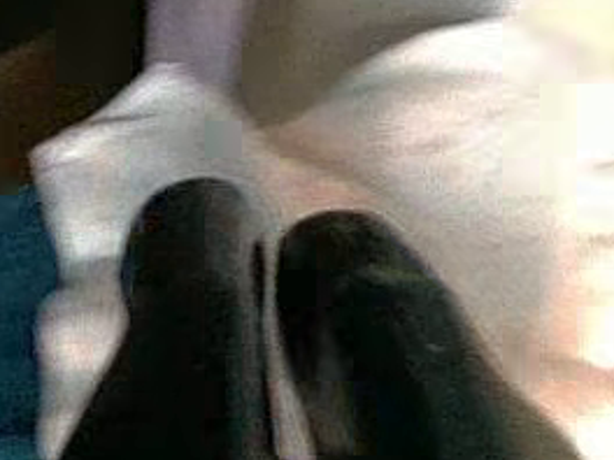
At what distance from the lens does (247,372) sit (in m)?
0.071

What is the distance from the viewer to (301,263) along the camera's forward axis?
0.094m

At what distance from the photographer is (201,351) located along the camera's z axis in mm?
70

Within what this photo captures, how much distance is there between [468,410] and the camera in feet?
0.221

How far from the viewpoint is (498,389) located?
70mm

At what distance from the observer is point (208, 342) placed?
0.234 feet

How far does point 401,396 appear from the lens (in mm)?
69

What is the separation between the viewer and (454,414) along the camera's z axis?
6.7cm
